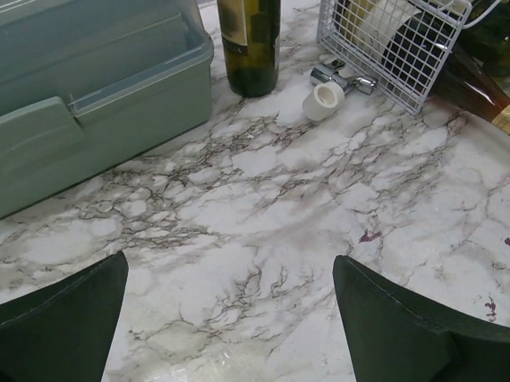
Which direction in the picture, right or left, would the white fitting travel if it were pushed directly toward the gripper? Left
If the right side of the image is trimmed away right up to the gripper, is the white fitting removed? Yes
